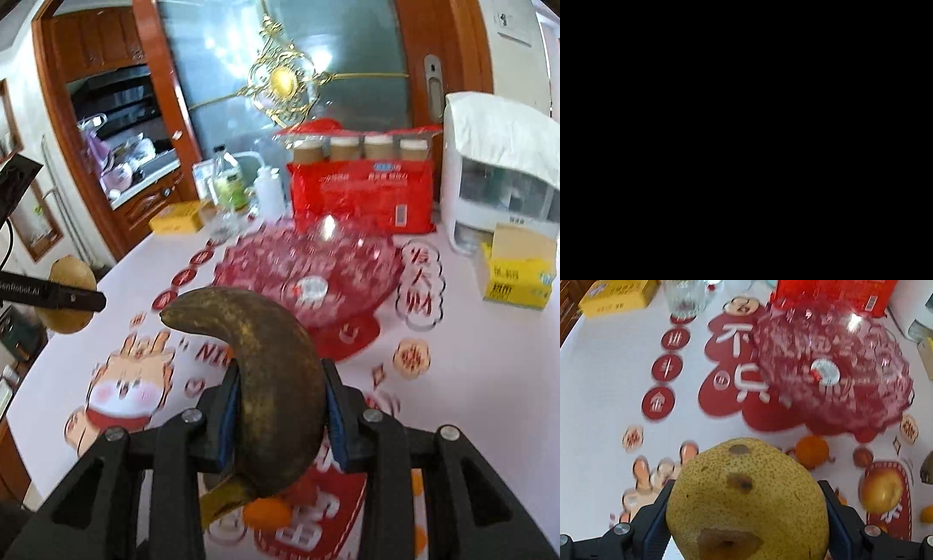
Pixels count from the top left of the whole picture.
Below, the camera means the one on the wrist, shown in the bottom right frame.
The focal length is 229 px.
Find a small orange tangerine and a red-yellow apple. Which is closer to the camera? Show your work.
Small orange tangerine: at (812, 451), depth ~ 28.2 cm
Red-yellow apple: at (883, 490), depth ~ 24.2 cm
Compare the depths: 24.2 < 28.2
Answer: red-yellow apple
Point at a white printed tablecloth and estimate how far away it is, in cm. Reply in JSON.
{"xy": [571, 404], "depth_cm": 33.0}
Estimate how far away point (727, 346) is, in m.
0.384
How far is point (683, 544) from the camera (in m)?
0.079
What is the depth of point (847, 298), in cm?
38.9
